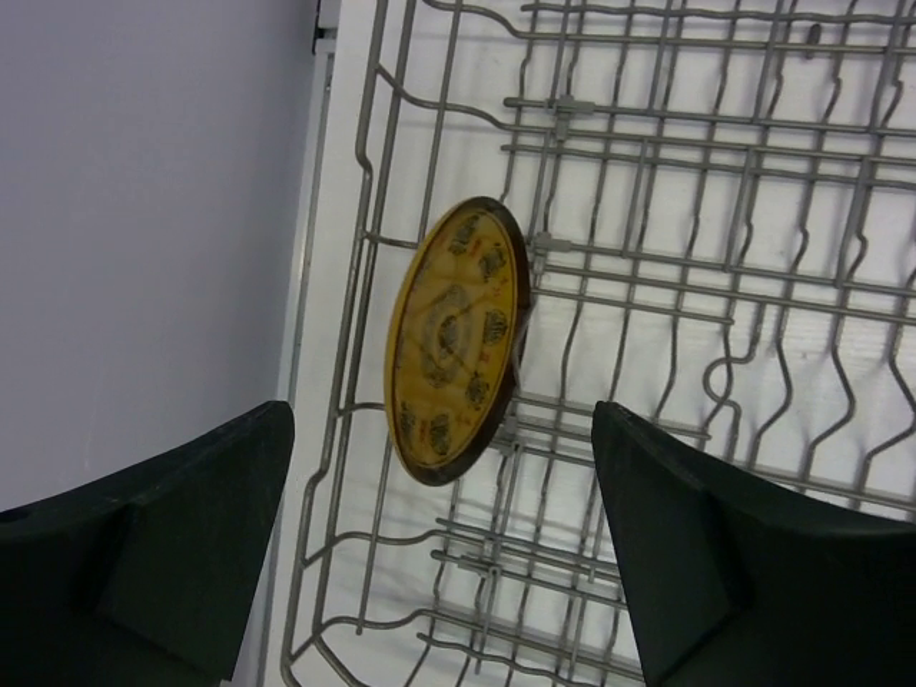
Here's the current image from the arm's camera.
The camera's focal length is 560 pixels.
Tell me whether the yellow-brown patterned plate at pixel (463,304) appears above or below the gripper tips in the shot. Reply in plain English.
In the shot, the yellow-brown patterned plate at pixel (463,304) is above the gripper tips.
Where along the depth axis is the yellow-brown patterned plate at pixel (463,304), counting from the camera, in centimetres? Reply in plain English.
In camera coordinates, the yellow-brown patterned plate at pixel (463,304) has a depth of 29.0cm.
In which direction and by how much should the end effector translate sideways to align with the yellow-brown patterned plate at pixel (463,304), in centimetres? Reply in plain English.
The horizontal offset in the image from the tool tip to the yellow-brown patterned plate at pixel (463,304) is 0.6cm to the right.
